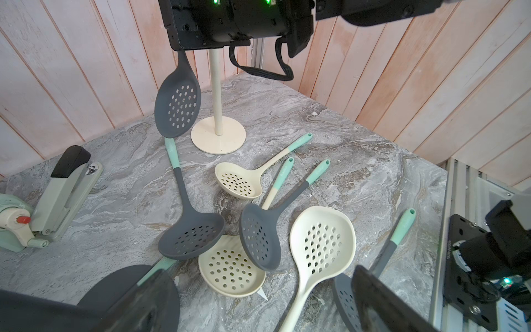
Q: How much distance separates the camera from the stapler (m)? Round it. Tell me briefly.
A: Close to 0.28 meters.
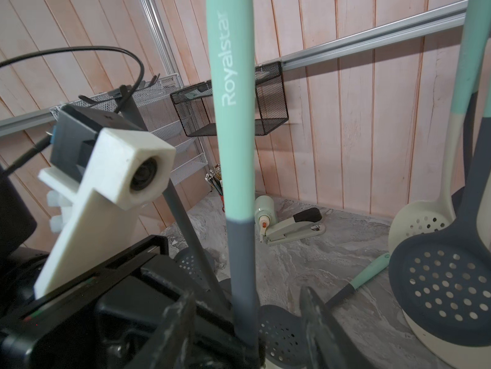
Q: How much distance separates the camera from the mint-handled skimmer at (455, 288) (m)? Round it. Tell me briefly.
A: Close to 0.22 meters.
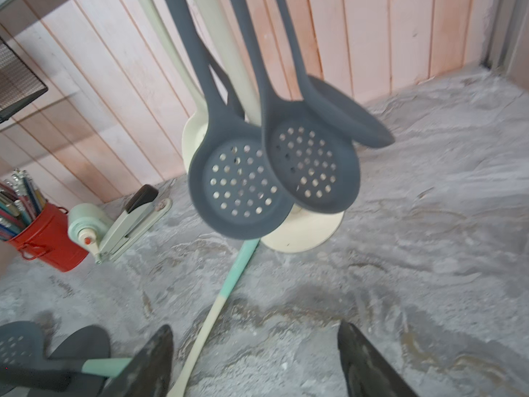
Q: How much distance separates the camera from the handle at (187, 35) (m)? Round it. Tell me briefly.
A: Close to 0.17 meters.
